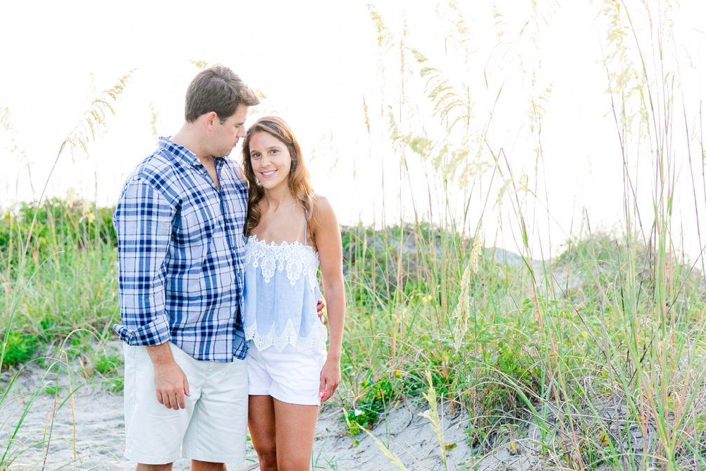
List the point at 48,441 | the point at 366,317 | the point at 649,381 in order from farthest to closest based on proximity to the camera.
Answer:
the point at 366,317, the point at 48,441, the point at 649,381

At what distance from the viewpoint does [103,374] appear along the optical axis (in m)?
5.86

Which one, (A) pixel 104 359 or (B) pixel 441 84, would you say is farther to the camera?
(A) pixel 104 359

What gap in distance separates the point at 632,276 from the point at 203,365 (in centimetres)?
169

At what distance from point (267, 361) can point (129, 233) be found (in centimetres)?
78

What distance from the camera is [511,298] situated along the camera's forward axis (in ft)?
15.2

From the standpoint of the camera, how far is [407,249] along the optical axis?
7.37 m

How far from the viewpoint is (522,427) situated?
378cm

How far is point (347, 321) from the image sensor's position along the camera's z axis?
5.45m

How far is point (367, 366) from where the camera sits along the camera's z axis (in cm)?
491

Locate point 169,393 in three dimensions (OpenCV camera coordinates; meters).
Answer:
(-0.73, 0.63, 3.06)

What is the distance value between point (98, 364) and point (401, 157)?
9.37 ft

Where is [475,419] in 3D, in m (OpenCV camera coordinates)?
(0.60, 0.90, 3.87)

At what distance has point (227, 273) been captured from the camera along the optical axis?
3.24 meters

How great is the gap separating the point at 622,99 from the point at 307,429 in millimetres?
1775

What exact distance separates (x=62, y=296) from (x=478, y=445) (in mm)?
3831

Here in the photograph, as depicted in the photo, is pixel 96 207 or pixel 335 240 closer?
pixel 335 240

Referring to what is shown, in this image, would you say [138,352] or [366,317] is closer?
[138,352]

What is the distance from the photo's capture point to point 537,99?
3887 millimetres

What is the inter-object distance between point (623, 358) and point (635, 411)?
49cm

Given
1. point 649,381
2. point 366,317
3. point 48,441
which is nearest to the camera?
point 649,381

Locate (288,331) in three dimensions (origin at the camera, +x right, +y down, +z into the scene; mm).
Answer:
(-269, 397, 3242)

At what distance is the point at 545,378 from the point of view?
12.1ft
